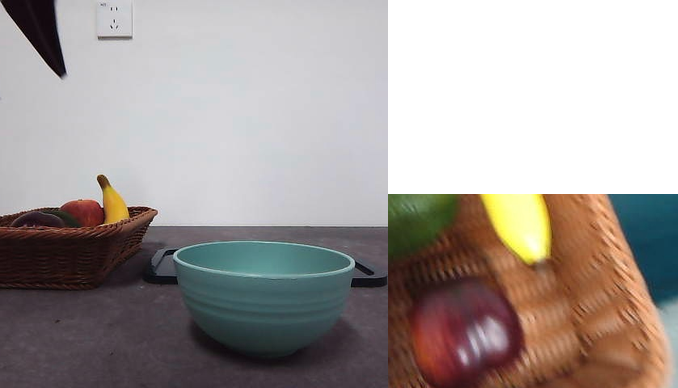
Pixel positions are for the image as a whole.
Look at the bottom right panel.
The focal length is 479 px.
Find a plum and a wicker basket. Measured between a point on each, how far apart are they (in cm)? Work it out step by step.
Plum: pixel (463, 331), depth ~ 25.5 cm
Wicker basket: pixel (631, 309), depth ~ 28.4 cm
Offset in the image plane ~ 9.4 cm
Depth offset = 28.4 - 25.5 = 2.9 cm
Total distance = sqrt(offset in the image plane**2 + depth offset**2) = sqrt(9.4**2 + 2.9**2) = 9.8 cm
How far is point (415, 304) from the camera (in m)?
0.262
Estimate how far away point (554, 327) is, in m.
0.322
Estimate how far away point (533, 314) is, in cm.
32.2
